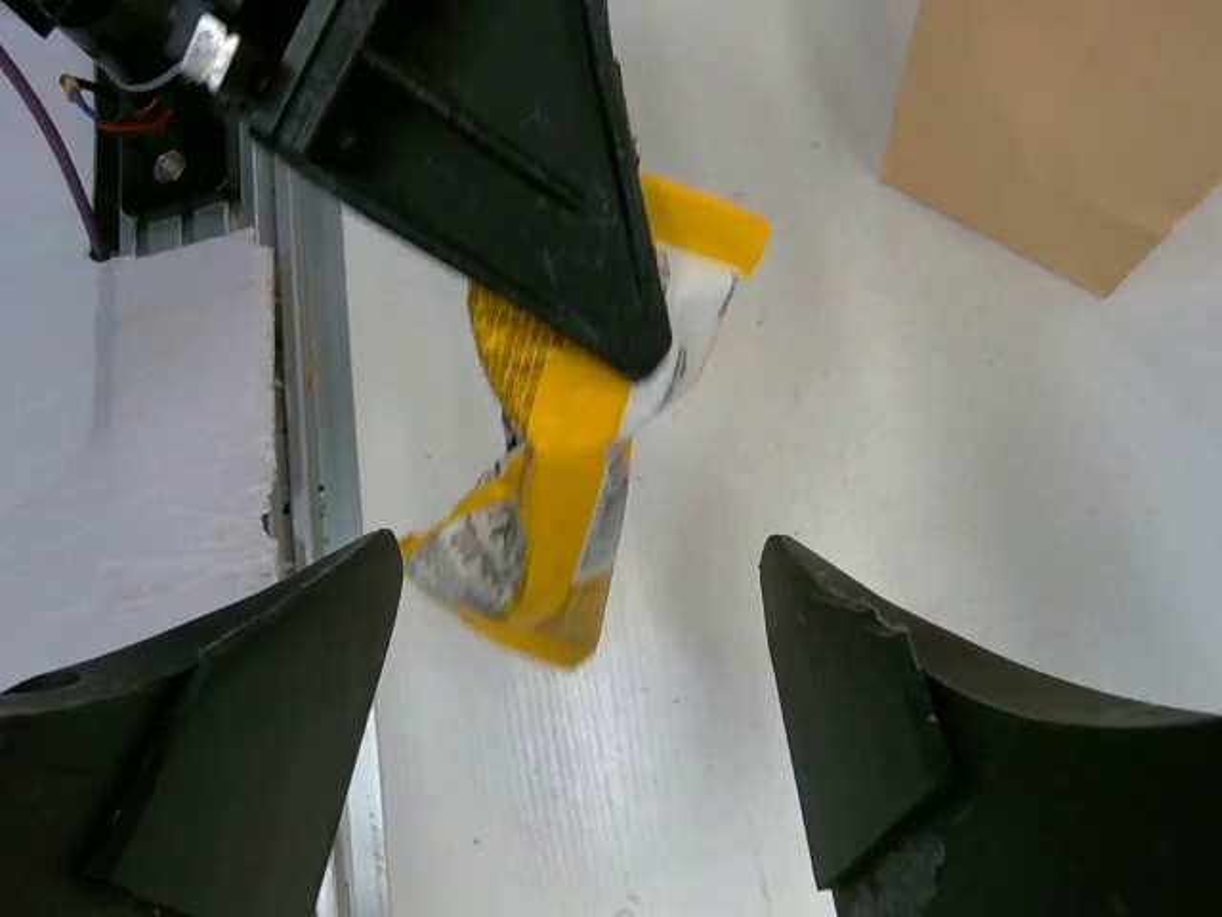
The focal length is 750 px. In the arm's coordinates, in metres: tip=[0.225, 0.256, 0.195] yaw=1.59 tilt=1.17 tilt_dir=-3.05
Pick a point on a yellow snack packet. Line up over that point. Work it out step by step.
Yellow snack packet: pixel (520, 562)
Going straight down, the gripper lands at: (663, 621)
Gap right in the picture ≈ -0.020 m
Gap up in the picture ≈ 0.002 m
Picture right, in the arm's axes = (cos(yaw), sin(yaw)) = (cos(1.59), sin(1.59)) = (-0.019, 1.000)
Picture up, in the arm's axes = (-sin(yaw), cos(yaw)) = (-1.000, -0.019)
Move = gap right · picture right + gap up · picture up = -0.020 · (-0.019, 1.000) + 0.002 · (-1.000, -0.019) = (-0.002, -0.020) m
Target = tip + move = (0.225, 0.256) + (-0.002, -0.020) = (0.223, 0.236) m
Length of the move = √((-0.002)² + (-0.020)²) = 0.02010 m
Lined up to begin with (within 0.02 m)? 0.02010 ≥ 0.02, so no
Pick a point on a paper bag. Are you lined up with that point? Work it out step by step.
Paper bag: pixel (1058, 123)
Going straight down, the gripper lands at: (663, 621)
Gap right in the picture ≈ 0.147 m
Gap up in the picture ≈ 0.161 m
Picture right, in the arm's axes = (cos(yaw), sin(yaw)) = (cos(1.59), sin(1.59)) = (-0.019, 1.000)
Picture up, in the arm's axes = (-sin(yaw), cos(yaw)) = (-1.000, -0.019)
Move = gap right · picture right + gap up · picture up = 0.147 · (-0.019, 1.000) + 0.161 · (-1.000, -0.019) = (-0.164, 0.144) m
Target = tip + move = (0.225, 0.256) + (-0.164, 0.144) = (0.061, 0.400) m
Length of the move = √((-0.164)² + 0.144²) = 0.218 m
Lined up (within 0.02 m)? 0.218 ≥ 0.02, so no
